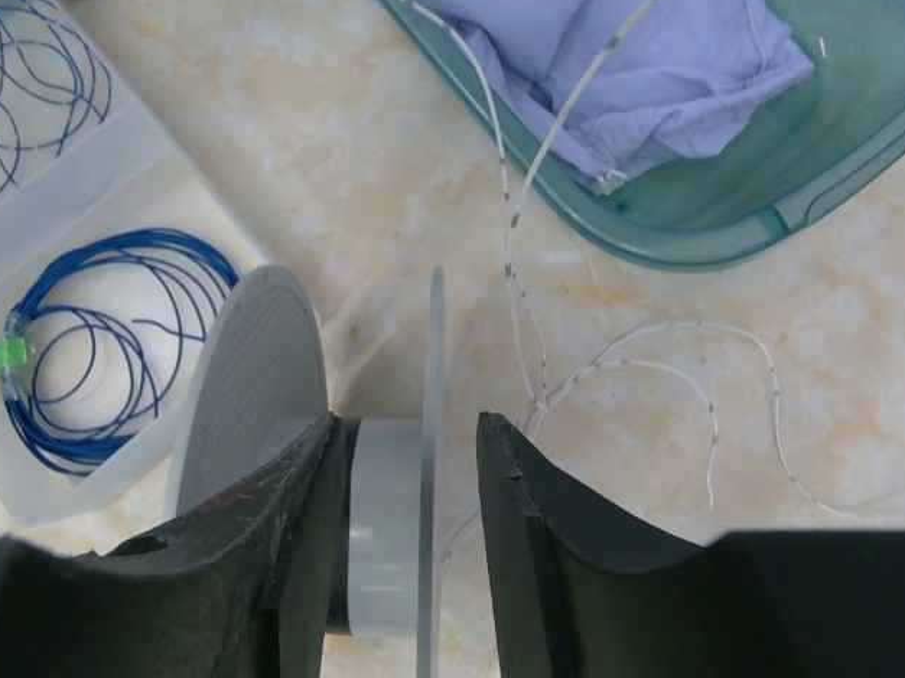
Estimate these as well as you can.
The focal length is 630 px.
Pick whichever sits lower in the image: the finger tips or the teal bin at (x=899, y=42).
the finger tips
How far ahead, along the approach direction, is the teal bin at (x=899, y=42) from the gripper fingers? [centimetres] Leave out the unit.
24.9
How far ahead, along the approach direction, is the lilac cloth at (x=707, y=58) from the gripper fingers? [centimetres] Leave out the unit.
22.0
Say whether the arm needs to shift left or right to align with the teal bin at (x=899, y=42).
right
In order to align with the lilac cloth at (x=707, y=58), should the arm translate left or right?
right
